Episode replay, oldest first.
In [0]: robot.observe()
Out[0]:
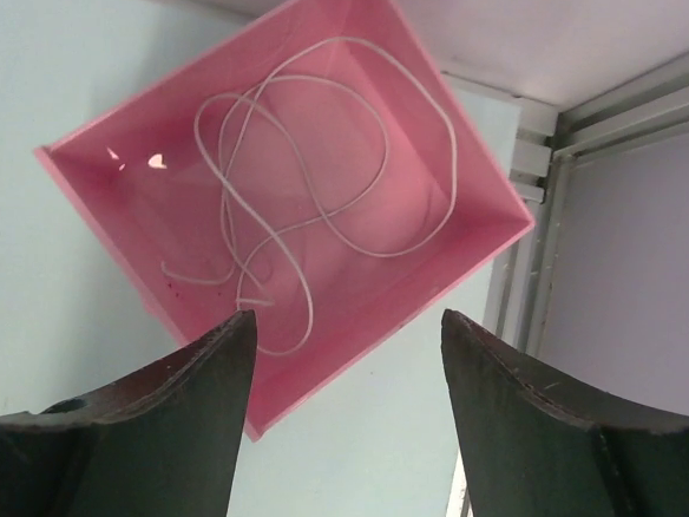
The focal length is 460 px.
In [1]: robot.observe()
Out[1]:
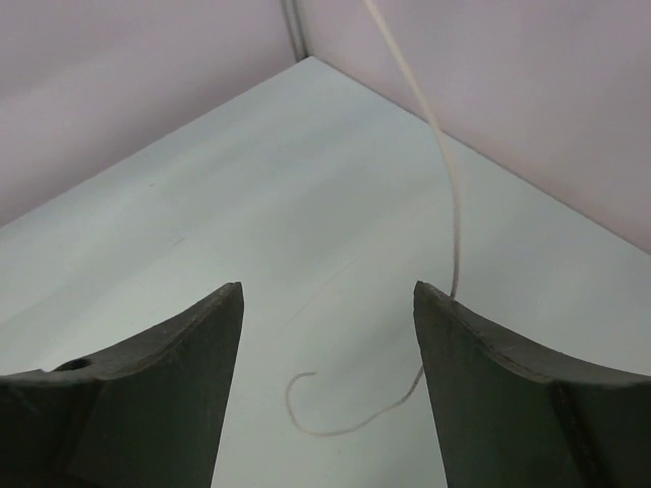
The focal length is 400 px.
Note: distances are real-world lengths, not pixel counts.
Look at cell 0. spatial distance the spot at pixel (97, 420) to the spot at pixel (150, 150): 21.3 centimeters
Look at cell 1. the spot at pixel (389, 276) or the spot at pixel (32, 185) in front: the spot at pixel (389, 276)
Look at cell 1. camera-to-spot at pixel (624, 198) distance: 41.3 centimeters
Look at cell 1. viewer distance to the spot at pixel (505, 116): 47.9 centimeters
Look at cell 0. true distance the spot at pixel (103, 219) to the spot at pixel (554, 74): 27.5 centimeters
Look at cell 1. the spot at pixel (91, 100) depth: 63.7 centimeters
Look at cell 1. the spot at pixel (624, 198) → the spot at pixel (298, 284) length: 36.2 centimeters
